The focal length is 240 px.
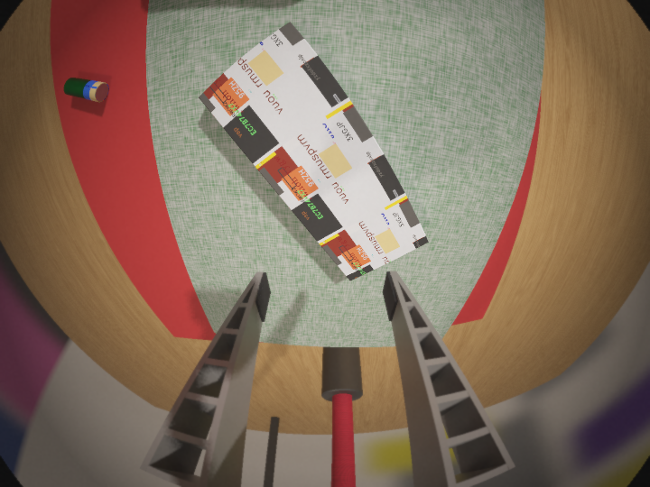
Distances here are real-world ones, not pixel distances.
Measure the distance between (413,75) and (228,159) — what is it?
17.2 cm

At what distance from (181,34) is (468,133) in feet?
0.870

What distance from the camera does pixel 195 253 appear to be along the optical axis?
0.255m

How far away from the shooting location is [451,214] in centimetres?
22.0

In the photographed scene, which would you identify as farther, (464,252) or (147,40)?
(464,252)

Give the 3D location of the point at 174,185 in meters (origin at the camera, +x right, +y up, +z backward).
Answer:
(-0.151, 0.059, -0.206)

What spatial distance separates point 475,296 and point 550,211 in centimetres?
110.6

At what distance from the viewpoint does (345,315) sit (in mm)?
308

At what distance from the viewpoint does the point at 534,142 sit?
168 millimetres

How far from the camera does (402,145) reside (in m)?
0.185

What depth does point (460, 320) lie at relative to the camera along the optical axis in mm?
323

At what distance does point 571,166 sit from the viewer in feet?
2.268

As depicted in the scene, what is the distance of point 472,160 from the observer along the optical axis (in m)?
0.187

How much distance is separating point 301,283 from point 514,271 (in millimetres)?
1347

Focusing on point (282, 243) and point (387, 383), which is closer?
point (282, 243)

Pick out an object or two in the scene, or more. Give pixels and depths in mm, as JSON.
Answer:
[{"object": "battery", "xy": [98, 95], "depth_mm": 129}, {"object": "box", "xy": [315, 152], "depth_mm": 169}]

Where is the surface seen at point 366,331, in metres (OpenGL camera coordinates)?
(0.059, -0.127, -0.330)

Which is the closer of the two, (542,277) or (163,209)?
(163,209)
